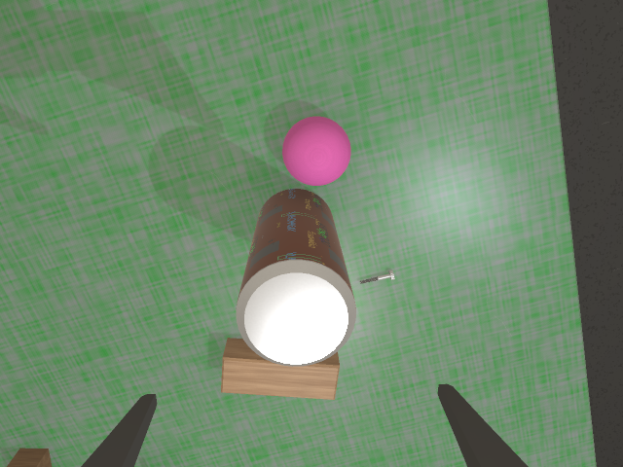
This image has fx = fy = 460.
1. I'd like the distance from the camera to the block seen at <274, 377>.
The camera is 33.4 centimeters from the block seen at <274, 377>.
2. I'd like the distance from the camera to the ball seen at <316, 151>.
The camera is 26.6 centimeters from the ball seen at <316, 151>.
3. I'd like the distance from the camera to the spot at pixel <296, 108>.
The camera is 29.9 centimeters from the spot at pixel <296, 108>.
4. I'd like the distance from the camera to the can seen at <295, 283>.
The camera is 19.3 centimeters from the can seen at <295, 283>.
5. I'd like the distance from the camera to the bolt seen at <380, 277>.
The camera is 33.6 centimeters from the bolt seen at <380, 277>.
